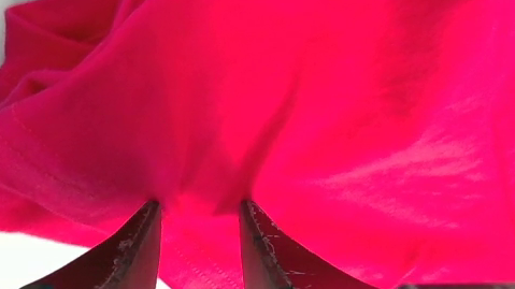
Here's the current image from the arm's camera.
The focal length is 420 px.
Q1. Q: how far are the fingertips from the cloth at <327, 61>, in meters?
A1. ~0.067m

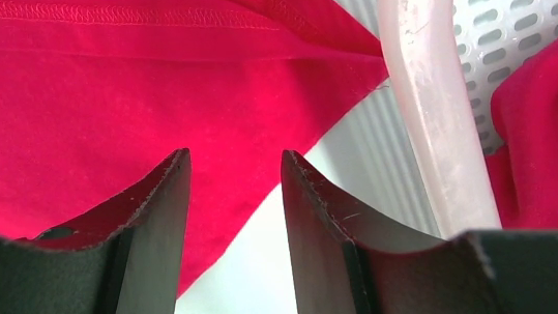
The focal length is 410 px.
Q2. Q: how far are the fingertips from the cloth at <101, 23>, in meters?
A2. ~0.082m

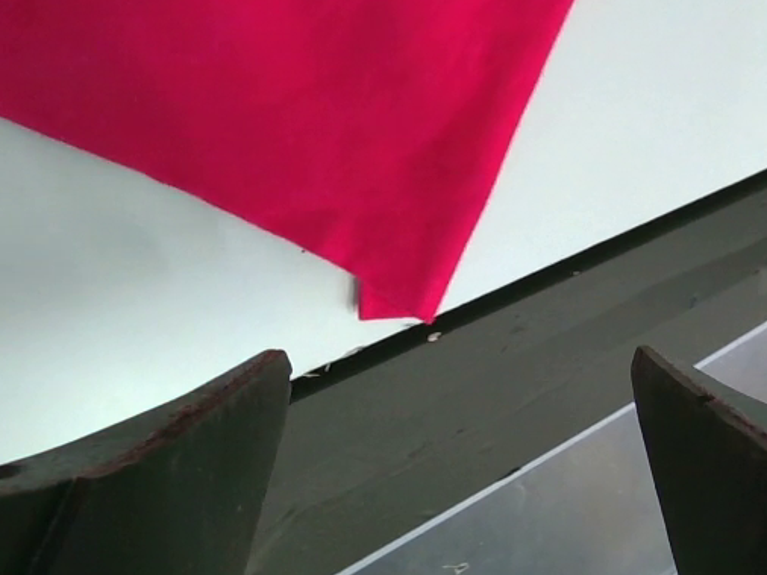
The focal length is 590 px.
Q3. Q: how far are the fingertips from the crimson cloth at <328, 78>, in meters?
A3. ~0.085m

